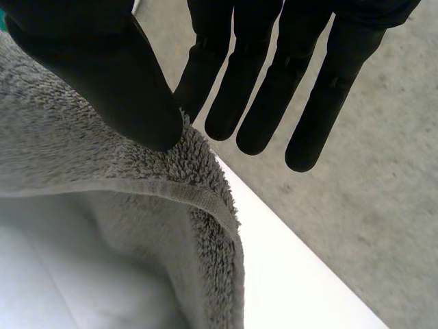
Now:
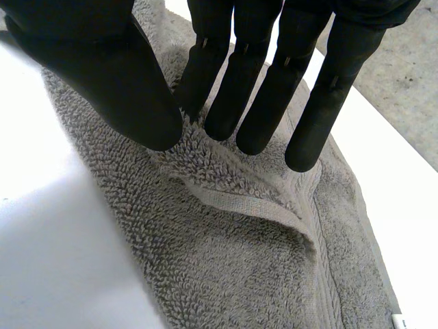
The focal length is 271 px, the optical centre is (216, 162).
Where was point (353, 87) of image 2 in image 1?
[252, 192]
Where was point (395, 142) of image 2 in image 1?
[279, 236]
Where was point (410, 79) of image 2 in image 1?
[288, 187]
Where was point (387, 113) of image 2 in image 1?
[278, 211]
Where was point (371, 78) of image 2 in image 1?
[264, 185]
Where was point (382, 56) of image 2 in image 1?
[268, 170]
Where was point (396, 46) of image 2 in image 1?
[275, 163]
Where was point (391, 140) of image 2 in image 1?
[275, 234]
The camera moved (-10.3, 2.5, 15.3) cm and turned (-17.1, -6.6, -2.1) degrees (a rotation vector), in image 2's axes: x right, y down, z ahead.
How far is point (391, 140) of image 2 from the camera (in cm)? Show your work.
Match in image 1: (275, 234)
Lens distortion: small
Without the rotation = (275, 234) rotated by (17.1, 6.6, 2.1) degrees = (305, 155)
Shift in x = 305 - 391 = -86 px
Pixels from centre = 305 - 216 = 89 px
Depth = (focal length · move right - pixels from centre · move ahead) / shift = (271 · (-10.3) - 89 · 15.3) / (-86) = (-2791.3 - 1361.7) / (-86) = -4153 / (-86) = 48.3 cm
